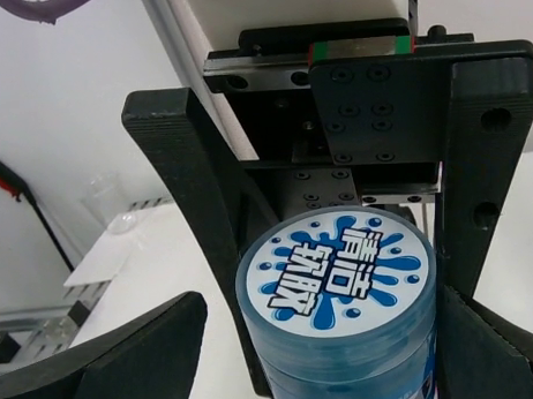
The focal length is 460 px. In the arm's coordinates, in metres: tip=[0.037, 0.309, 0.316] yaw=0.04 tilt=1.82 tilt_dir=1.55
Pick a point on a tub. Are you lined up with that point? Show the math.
Tub: at (339, 330)
Going straight down, the gripper lands at: (319, 299)
Error right in the image ≈ 0.008 m
Error up in the image ≈ -0.023 m
Image right, in the arm's axes = (cos(yaw), sin(yaw)) = (cos(0.04), sin(0.04)) = (0.999, 0.040)
Image up, in the arm's axes = (-sin(yaw), cos(yaw)) = (-0.040, 0.999)
Move = error right * image right + error up * image up = 0.008 * (0.999, 0.040) + (-0.023) * (-0.040, 0.999) = (0.009, -0.023) m
Target = tip + move = (0.037, 0.309) + (0.009, -0.023) = (0.046, 0.286) m
Distance to move = sqrt(0.009^2 + (-0.023)^2) = 0.025 m
Lined up (within 0.02 m)? 0.025 >= 0.02, so no
